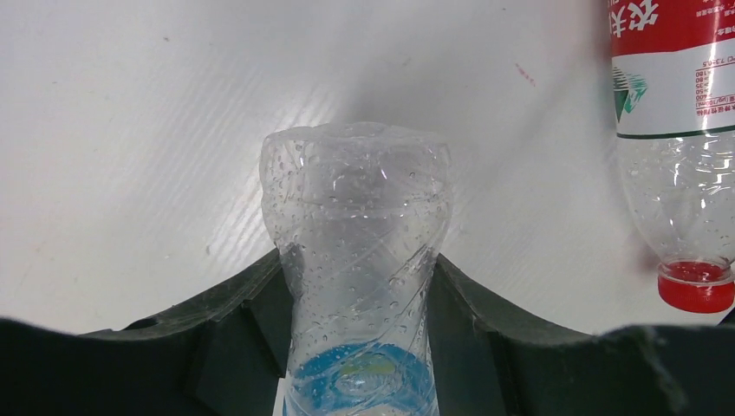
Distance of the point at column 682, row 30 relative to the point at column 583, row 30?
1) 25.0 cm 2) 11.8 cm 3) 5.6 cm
3
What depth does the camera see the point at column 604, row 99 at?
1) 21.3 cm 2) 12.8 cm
1
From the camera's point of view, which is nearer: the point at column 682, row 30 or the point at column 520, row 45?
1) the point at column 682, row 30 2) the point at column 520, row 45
1
